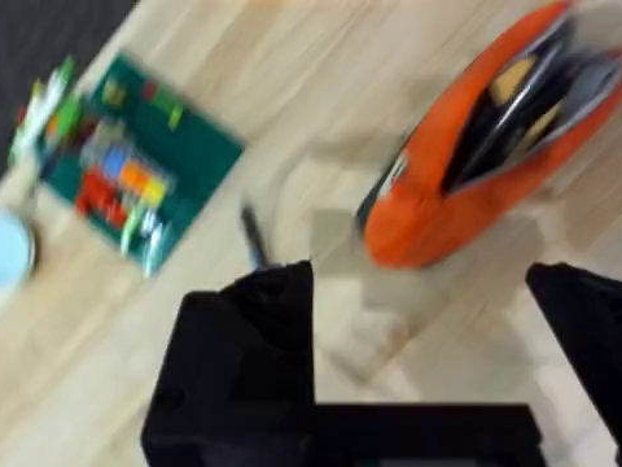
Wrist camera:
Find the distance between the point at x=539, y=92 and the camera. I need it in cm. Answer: It's roughly 36 centimetres from the lens.
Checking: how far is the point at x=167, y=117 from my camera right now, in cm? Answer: Around 45 centimetres.
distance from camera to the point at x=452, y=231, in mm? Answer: Depth: 345 millimetres.
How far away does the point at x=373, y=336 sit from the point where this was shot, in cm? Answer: 42 centimetres.
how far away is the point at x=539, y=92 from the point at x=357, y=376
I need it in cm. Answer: Estimated: 28 centimetres.
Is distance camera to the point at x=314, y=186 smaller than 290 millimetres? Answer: No
